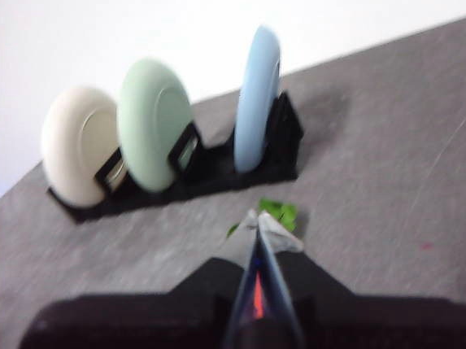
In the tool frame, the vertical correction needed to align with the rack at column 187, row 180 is 0.164 metres down.
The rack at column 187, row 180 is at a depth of 0.547 metres.
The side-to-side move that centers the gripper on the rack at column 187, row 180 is 0.105 metres left.
